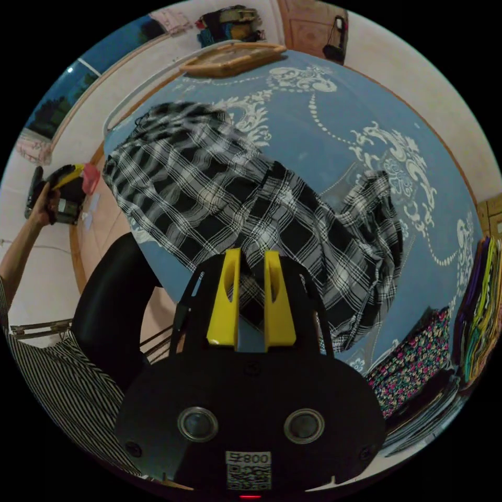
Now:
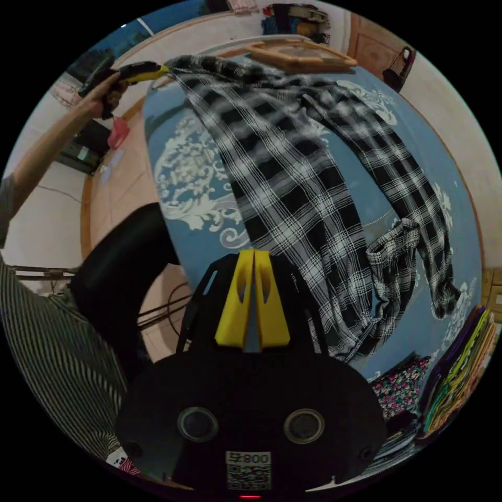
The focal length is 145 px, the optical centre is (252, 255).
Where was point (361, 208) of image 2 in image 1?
[316, 176]
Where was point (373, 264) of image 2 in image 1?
[346, 226]
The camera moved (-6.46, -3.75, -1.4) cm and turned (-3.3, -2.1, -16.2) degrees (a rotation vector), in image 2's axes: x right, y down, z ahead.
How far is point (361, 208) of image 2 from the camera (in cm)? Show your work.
In image 1: (316, 176)
Lens distortion: too large to triangulate
Depth by eye ~ 31.0 cm
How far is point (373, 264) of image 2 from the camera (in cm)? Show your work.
In image 1: (346, 226)
Lens distortion: too large to triangulate
Depth by eye ~ 26.2 cm
